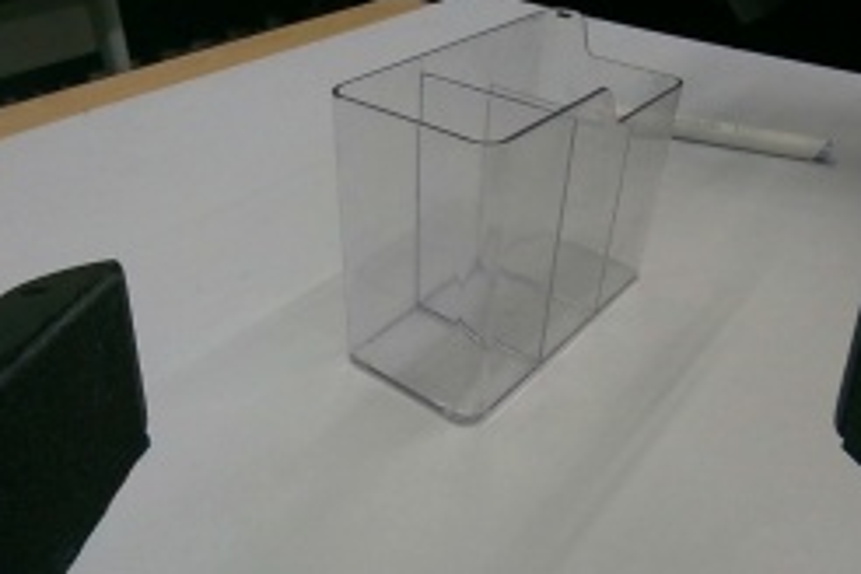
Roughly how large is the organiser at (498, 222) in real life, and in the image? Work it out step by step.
Real size ~ 13.1 cm
Edge pixels: (503, 31), (521, 384)
Size in pixels = sqrt((521 - 503)**2 + (384 - 31)**2) = 353 px
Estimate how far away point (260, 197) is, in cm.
38.5
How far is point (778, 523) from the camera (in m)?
0.225
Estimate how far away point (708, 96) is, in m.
0.510
